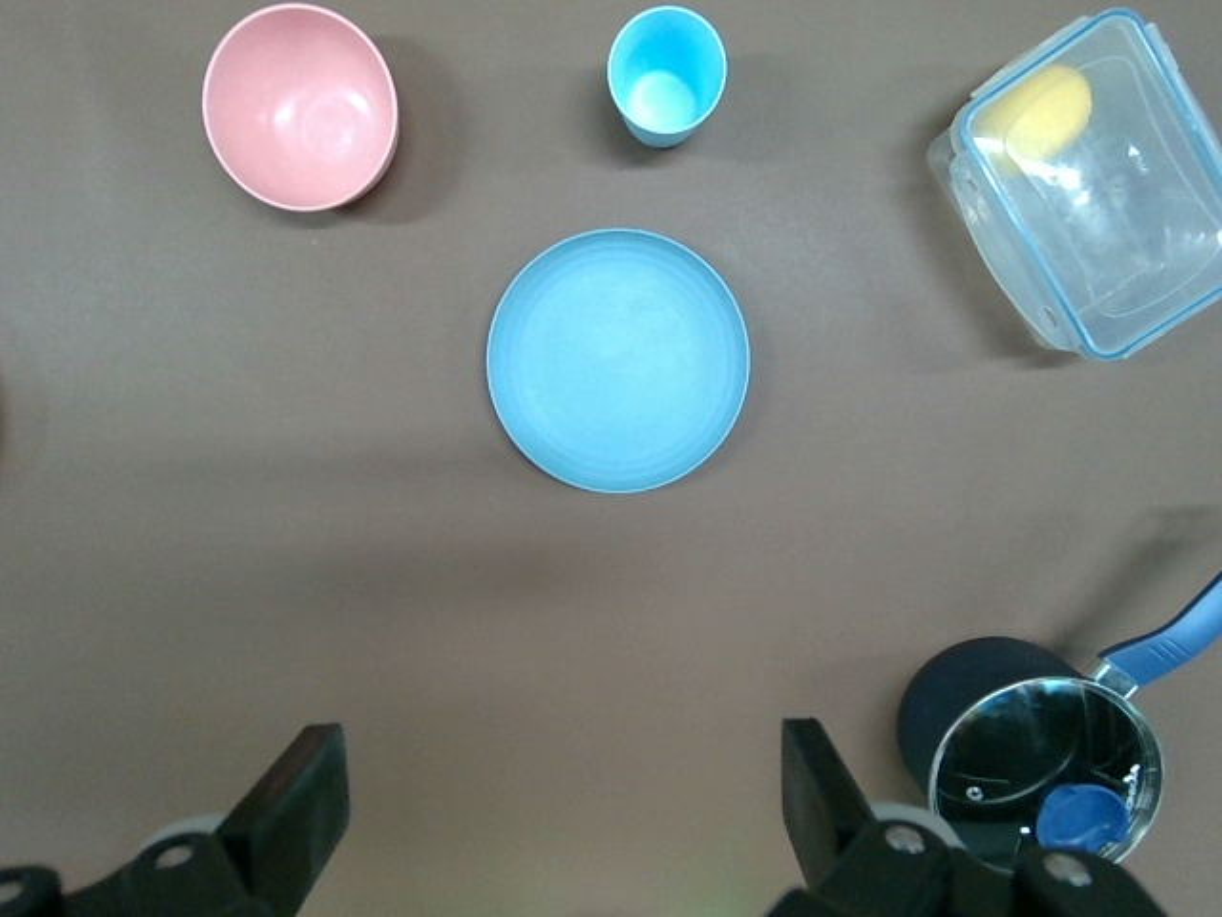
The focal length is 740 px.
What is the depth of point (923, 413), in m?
0.584
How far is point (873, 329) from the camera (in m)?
0.575
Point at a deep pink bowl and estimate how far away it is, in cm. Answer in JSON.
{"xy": [298, 86], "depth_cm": 54.6}
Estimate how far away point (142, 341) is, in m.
0.589
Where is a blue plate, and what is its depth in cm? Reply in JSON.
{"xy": [617, 339], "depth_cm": 57.5}
